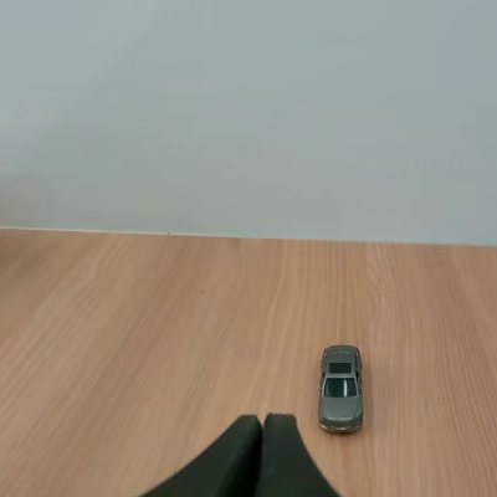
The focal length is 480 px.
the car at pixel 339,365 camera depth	30.0 cm
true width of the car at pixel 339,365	2.5 cm
